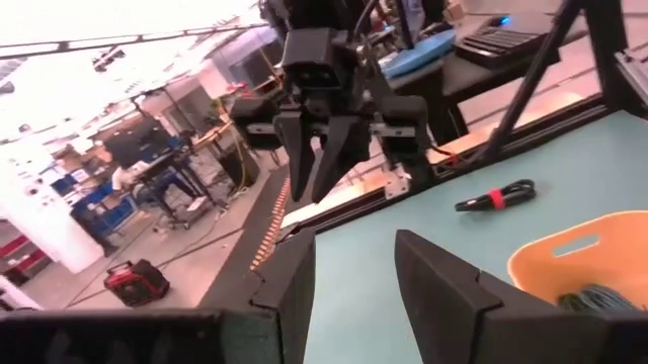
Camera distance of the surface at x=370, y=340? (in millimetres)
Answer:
approx. 477 mm
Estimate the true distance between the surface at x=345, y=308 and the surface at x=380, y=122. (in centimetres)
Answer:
approx. 36.6 cm
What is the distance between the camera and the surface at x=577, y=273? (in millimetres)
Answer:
approx. 385 mm
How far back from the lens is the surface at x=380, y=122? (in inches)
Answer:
approx. 12.1 in
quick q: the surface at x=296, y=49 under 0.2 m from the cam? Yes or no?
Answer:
no
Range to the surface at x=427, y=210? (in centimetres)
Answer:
approx. 67.7 cm
